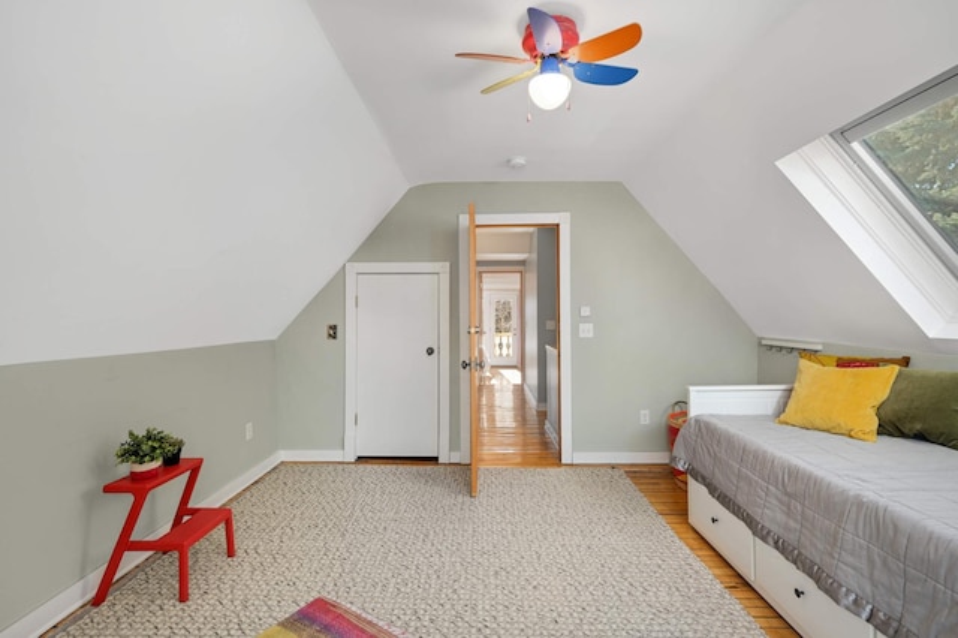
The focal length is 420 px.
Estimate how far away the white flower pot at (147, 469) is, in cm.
185.6
